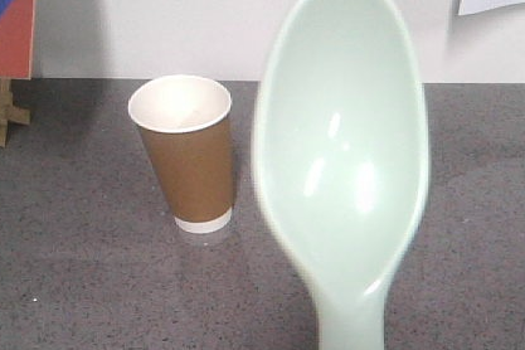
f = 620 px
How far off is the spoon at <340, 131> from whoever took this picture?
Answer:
It's about 149 millimetres away.
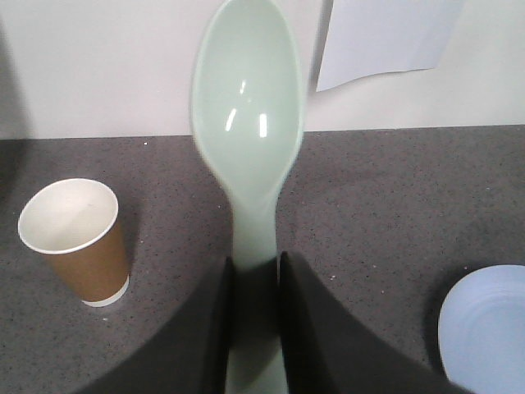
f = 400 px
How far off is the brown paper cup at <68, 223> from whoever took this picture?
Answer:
It's about 424 millimetres away.
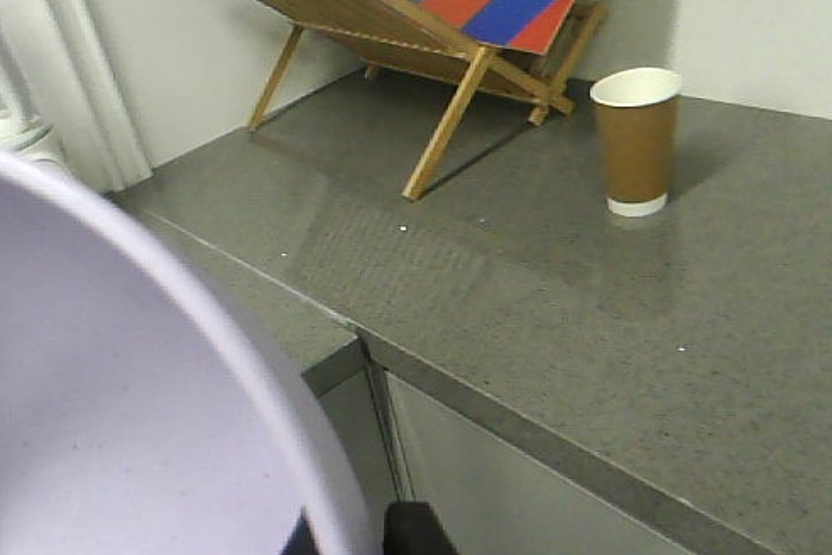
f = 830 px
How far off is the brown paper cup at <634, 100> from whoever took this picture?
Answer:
It's about 883 millimetres away.
